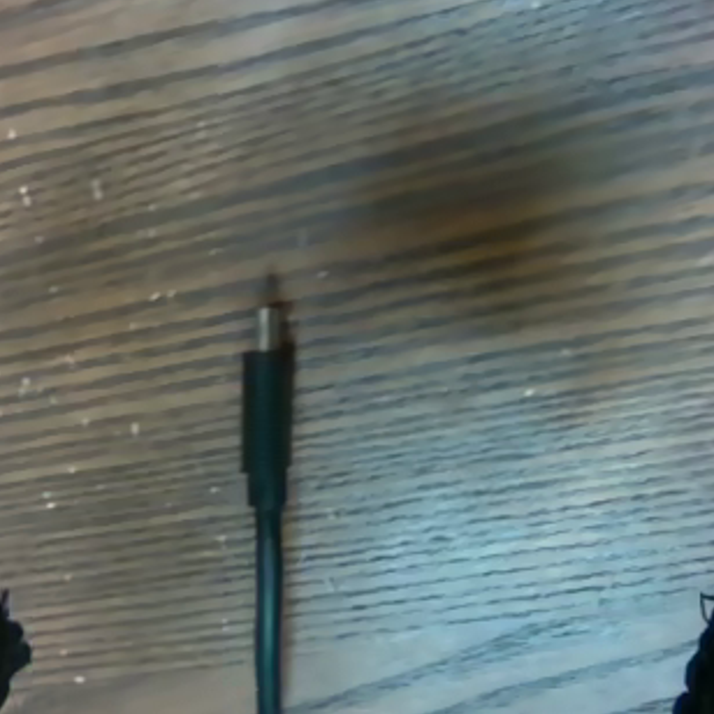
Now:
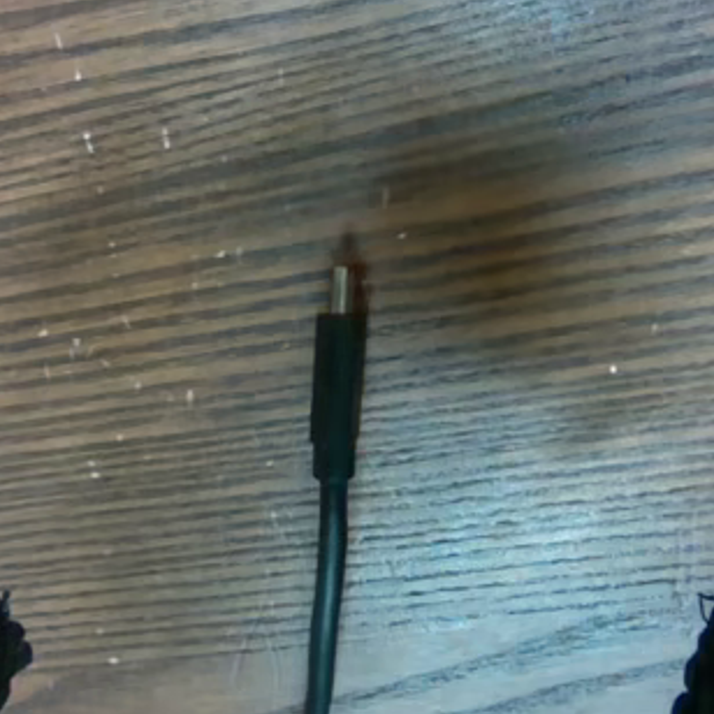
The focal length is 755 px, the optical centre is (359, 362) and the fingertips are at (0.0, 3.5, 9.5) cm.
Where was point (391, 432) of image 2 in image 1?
[324, 457]
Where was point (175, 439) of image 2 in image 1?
[124, 469]
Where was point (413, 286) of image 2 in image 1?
[339, 320]
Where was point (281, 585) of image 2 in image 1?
[233, 604]
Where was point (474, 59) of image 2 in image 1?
[381, 108]
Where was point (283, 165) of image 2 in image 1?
[207, 212]
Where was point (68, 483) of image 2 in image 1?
[26, 514]
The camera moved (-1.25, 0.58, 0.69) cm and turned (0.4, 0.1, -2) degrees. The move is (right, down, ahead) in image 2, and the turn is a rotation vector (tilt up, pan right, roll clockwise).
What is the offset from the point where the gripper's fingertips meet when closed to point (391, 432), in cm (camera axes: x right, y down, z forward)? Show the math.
Same point in image 1: (324, 457)
Lens distortion: small
Without the rotation = (324, 457) rotated by (-0.4, -0.1, 2) degrees = (319, 461)
Parallax in x = 319 - 391 = -72 px
Pixels from centre = 319 - 359 = -40 px
Depth = (focal length * move right - pixels from centre * move ahead) / parallax = (755 * (-1.25) - (-40) * 0.69) / (-72) = (-943.75 - (-27.6)) / (-72) = -916.15 / (-72) = 12.7 cm
Right of the camera = (x - centre x) * depth / focal length = (391 - 359) * 12.7 / 755 = 0.5 cm
Down from the camera = (y - centre y) * depth / focal length = (432 - 362) * 12.7 / 755 = 1.2 cm
Offset = (right, down, depth) - fingertips = (0.5, 1.2, 12.7) - (0.0, 3.5, 9.5) = (0.5, -2.3, 3.2) cm
Between the fingers? no
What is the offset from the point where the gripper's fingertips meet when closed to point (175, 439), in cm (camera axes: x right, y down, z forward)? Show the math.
Same point in image 1: (124, 469)
Lens distortion: small
Without the rotation = (124, 469) rotated by (-0.4, -0.1, 2) degrees = (119, 466)
Parallax in x = 119 - 175 = -56 px
Pixels from centre = 119 - 359 = -240 px
Depth = (focal length * move right - pixels from centre * move ahead) / parallax = (755 * (-1.25) - (-240) * 0.69) / (-56) = (-943.75 - (-165.6)) / (-56) = -778.15 / (-56) = 13.9 cm
Right of the camera = (x - centre x) * depth / focal length = (175 - 359) * 13.9 / 755 = -3.4 cm
Down from the camera = (y - centre y) * depth / focal length = (439 - 362) * 13.9 / 755 = 1.4 cm
Offset = (right, down, depth) - fingertips = (-3.4, 1.4, 13.9) - (0.0, 3.5, 9.5) = (-3.4, -2.1, 4.4) cm
Between the fingers? no
